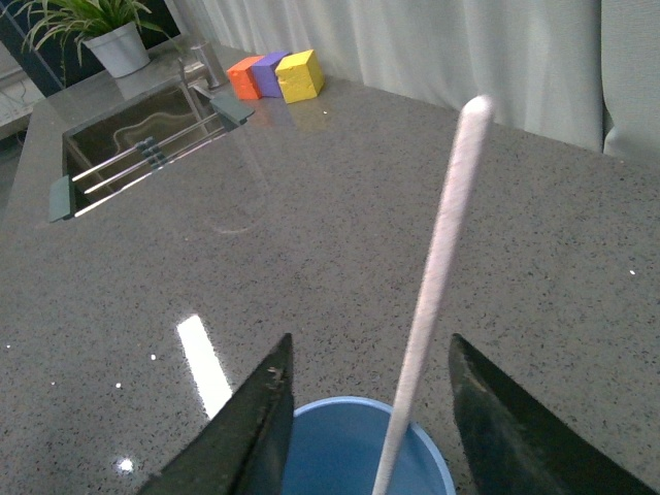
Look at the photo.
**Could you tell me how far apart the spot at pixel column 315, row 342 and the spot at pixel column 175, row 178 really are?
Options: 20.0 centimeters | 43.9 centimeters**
43.9 centimeters

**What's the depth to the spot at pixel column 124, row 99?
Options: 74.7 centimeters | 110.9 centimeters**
110.9 centimeters

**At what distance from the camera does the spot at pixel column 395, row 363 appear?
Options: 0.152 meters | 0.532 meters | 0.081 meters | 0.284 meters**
0.284 meters

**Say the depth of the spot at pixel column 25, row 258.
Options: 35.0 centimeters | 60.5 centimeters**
60.5 centimeters

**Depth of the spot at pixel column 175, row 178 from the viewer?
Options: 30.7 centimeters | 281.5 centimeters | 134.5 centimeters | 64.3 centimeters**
64.3 centimeters

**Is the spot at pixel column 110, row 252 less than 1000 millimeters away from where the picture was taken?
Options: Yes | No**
Yes

